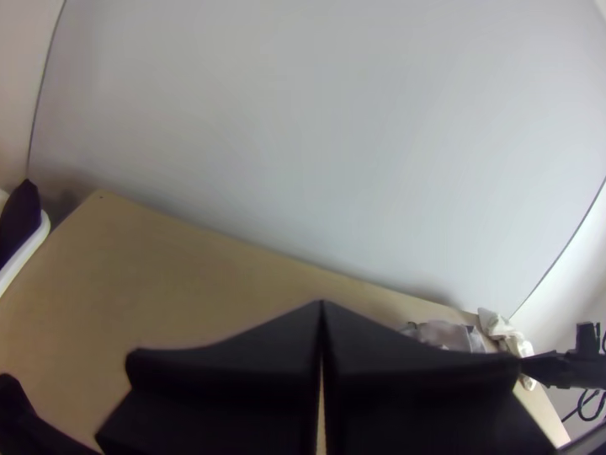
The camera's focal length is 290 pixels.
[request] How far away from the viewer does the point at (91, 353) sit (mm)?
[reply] Close to 245mm.
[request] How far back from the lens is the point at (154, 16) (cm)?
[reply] About 42.8cm from the camera.
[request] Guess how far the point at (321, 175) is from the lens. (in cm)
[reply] Estimated at 64.1cm.
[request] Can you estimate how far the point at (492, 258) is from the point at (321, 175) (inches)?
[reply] roughly 25.8in
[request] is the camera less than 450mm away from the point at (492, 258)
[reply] No
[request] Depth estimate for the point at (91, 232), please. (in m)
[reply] Roughly 0.394m from the viewpoint.
